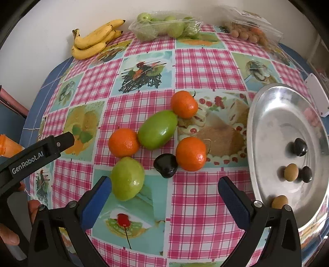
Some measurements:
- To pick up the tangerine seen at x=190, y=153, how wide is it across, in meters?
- 0.031 m
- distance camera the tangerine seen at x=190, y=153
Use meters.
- 0.121 m
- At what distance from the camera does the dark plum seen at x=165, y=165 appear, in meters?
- 0.134 m
